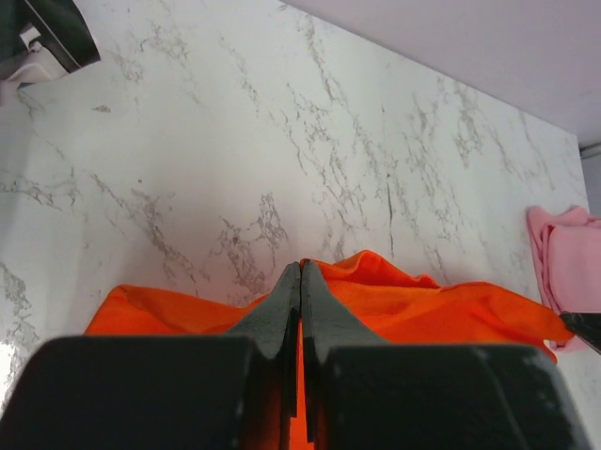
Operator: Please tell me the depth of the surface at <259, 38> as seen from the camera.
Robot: 37.2 cm
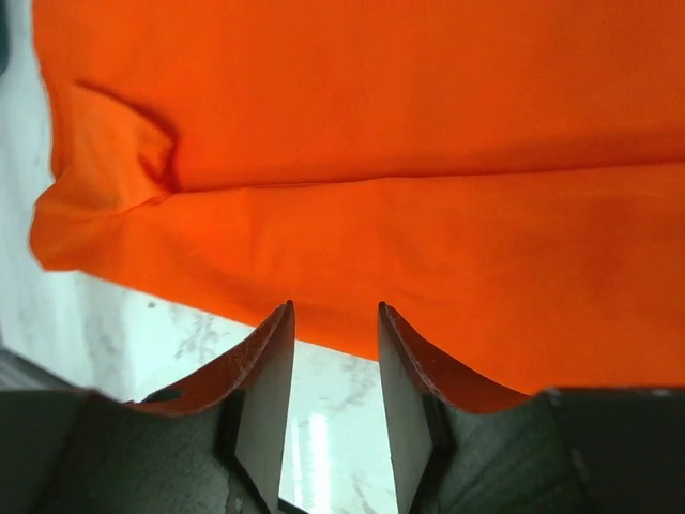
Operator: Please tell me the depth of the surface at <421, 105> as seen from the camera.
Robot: 21.4 cm
